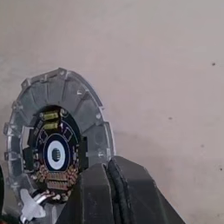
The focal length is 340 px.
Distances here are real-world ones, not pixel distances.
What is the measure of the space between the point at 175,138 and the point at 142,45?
0.168 meters

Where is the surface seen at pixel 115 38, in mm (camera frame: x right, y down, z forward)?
(3, -91, 442)

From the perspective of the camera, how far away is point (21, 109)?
0.611ft

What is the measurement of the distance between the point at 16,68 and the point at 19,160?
263 millimetres

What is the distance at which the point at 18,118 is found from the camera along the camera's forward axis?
18.9 cm

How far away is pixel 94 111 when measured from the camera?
0.139 metres

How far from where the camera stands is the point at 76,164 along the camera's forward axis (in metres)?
0.156

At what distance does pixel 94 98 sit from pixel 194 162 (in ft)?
0.464

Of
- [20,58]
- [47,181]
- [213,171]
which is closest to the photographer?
[47,181]

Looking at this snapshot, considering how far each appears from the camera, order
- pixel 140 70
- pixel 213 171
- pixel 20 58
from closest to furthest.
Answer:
pixel 213 171 → pixel 140 70 → pixel 20 58

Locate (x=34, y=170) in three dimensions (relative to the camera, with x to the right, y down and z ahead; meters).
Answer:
(-0.042, 0.031, 0.181)

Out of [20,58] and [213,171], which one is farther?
[20,58]

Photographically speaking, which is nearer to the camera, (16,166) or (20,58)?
(16,166)

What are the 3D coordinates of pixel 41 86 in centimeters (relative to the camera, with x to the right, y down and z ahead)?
(-3.6, -1.3, 17.2)

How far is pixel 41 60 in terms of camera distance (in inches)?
17.07

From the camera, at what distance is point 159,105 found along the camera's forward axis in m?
0.321

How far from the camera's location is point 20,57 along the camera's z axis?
0.451 m

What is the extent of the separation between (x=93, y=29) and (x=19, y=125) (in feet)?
1.029

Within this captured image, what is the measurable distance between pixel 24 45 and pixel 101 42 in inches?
4.45

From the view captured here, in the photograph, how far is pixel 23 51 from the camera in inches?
18.27

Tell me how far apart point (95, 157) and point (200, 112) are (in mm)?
188

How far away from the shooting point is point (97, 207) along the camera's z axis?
71mm

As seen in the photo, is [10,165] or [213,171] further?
[213,171]
